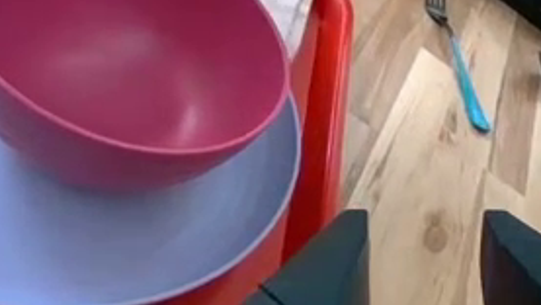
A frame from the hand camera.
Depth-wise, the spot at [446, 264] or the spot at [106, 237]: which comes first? spot at [106, 237]
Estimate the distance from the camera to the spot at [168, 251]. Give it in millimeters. 323
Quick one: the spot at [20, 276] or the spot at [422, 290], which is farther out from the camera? spot at [422, 290]
